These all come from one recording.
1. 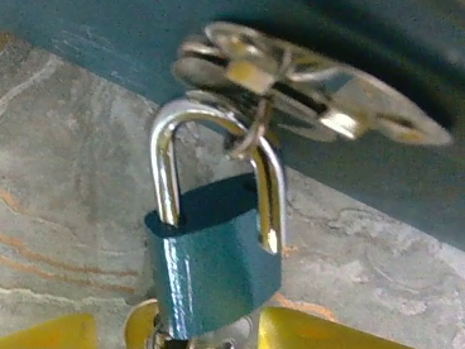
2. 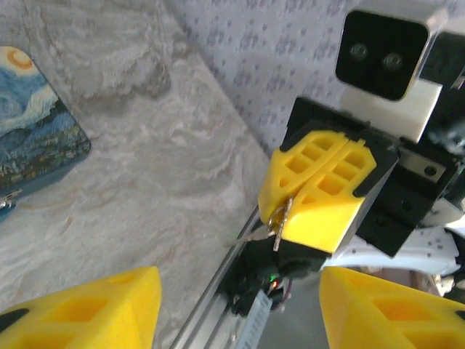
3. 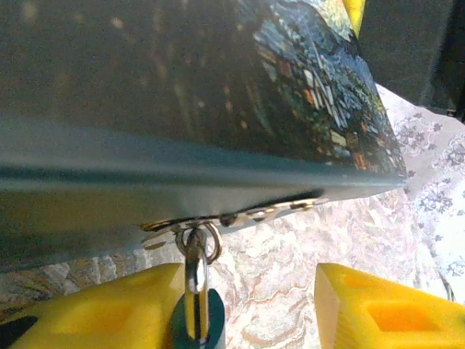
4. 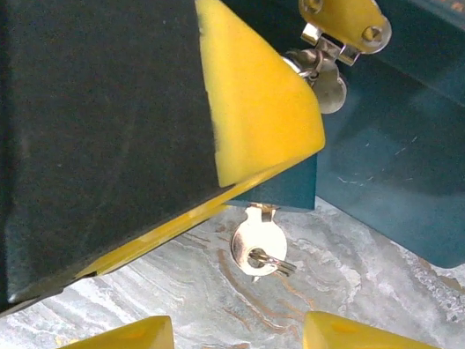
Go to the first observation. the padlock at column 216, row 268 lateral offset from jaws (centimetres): right: 0.7
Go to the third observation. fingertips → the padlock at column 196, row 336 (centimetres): 2.4
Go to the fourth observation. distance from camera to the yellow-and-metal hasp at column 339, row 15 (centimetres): 8.1
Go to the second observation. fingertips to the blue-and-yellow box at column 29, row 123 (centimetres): 26.8
